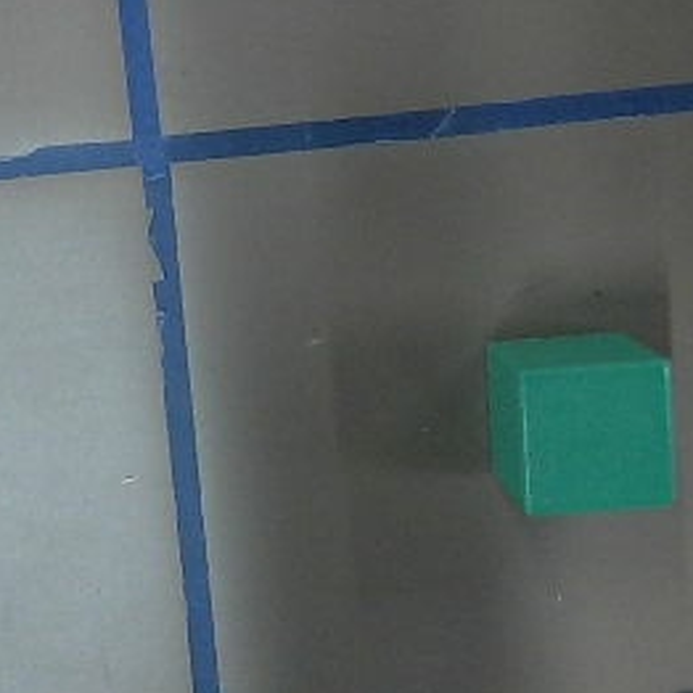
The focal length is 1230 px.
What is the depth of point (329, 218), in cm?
43.6
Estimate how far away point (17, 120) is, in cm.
43.2
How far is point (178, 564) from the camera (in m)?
0.456
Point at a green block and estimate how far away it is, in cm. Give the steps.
Pixel: (583, 403)
Edge pixels: (490, 428), (670, 419)
Span in the image = √((670 − 490)² + (428 − 419)²) = 180 px
True span ≈ 6.0 cm
Depth = focal length × true span / span in the image = 1230 × 6.0 / 180 = 41.0 cm
